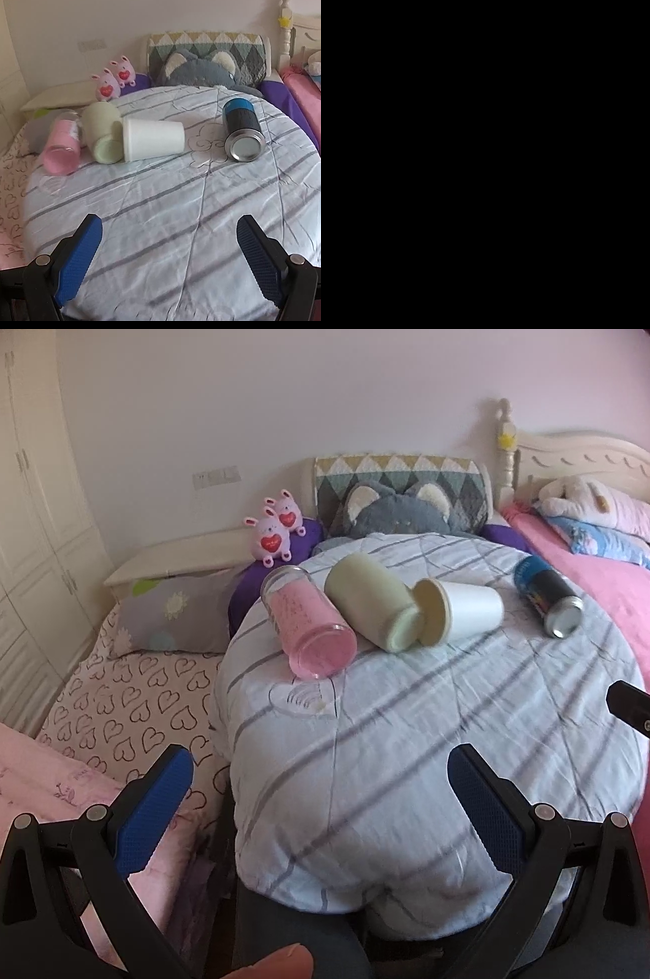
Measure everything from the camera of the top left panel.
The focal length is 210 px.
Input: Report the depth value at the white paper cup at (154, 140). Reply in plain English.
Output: The camera is 317 millimeters from the white paper cup at (154, 140).
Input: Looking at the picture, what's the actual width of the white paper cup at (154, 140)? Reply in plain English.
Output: About 59 millimeters.
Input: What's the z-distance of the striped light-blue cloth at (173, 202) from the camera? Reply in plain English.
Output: Somewhere near 277 millimeters.
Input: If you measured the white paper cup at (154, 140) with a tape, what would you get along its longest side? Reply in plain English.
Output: I make the white paper cup at (154, 140) about 96 millimeters.
